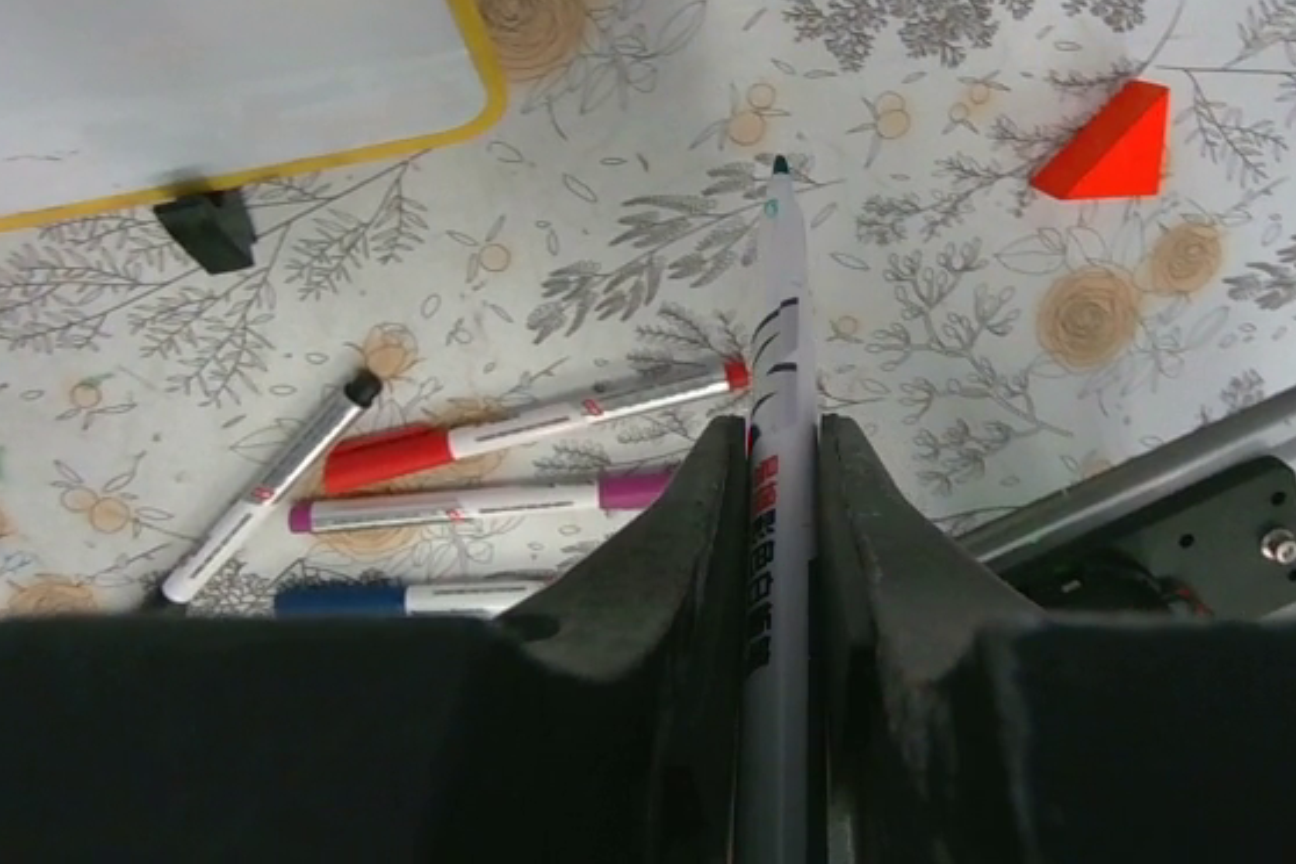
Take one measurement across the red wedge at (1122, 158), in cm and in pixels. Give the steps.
True span ≈ 3.2 cm
Edge pixels: (1087, 123), (1158, 194)
Span in the image = √((1158 − 1087)² + (194 − 123)²) = 100 px
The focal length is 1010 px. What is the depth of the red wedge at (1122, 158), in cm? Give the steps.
Depth = focal length × true span ÷ span in the image = 1010 × 3.2 ÷ 100 = 32.3 cm
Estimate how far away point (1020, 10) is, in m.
0.321
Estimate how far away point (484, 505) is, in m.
0.333
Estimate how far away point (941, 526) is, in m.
0.381
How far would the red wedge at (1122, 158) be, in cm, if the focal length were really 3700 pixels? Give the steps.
Depth = focal length × true span ÷ span in the image = 3700 × 3.2 ÷ 100 = 118.4 cm
